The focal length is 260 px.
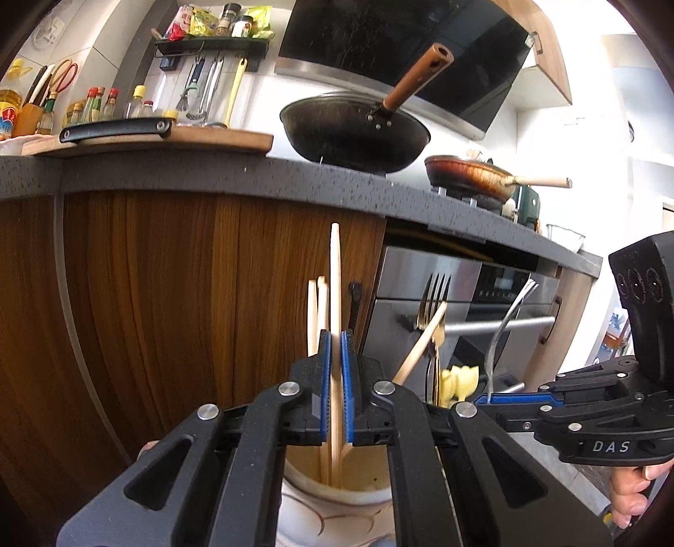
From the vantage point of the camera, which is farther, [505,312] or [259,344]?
[505,312]

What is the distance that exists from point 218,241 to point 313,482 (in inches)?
10.53

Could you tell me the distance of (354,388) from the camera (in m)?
0.079

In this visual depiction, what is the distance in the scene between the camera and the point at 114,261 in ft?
0.802

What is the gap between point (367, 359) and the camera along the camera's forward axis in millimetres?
99

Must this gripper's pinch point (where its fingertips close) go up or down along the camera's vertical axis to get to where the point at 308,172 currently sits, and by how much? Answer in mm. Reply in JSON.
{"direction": "up", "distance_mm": 145}

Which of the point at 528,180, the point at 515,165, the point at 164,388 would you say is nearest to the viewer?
the point at 164,388

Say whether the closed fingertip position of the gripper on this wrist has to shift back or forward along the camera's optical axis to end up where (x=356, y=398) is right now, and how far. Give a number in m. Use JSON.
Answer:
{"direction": "back", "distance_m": 0.056}

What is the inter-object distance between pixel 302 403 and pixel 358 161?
519 millimetres

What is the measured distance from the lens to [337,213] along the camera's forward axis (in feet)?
1.015

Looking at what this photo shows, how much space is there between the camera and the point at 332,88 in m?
0.739

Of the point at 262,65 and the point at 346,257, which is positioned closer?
the point at 346,257

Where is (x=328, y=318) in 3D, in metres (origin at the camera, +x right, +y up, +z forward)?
(-0.003, -0.022, 0.135)

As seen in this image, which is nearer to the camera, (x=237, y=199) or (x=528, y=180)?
(x=237, y=199)

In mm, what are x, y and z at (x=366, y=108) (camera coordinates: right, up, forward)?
(60, 306, 400)

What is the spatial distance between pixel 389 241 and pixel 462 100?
0.868m

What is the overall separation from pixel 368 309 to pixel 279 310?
125 millimetres

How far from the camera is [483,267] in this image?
1.342 feet

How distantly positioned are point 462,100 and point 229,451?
114.6 centimetres

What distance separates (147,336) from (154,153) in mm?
239

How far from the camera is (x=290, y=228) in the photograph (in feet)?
0.986

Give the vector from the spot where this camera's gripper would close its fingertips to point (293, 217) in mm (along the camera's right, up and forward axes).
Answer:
(-47, 103, 167)

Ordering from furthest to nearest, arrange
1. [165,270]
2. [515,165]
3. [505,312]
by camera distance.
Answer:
[515,165] > [505,312] > [165,270]

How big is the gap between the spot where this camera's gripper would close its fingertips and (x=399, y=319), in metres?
0.276

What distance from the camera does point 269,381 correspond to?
14.06 inches

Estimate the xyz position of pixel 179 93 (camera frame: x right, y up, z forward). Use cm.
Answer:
(-51.2, 60.5, 58.3)

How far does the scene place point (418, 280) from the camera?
0.374m
